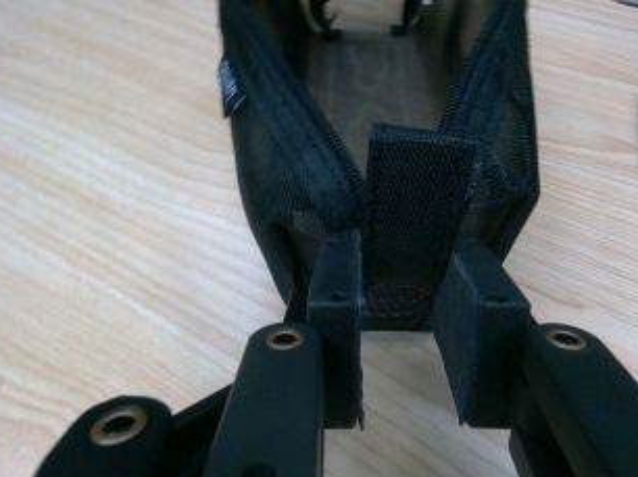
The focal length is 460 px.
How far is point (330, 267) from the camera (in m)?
0.084
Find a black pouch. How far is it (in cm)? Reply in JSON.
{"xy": [426, 180], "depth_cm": 8.3}
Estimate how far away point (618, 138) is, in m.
0.207
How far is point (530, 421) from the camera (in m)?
0.072
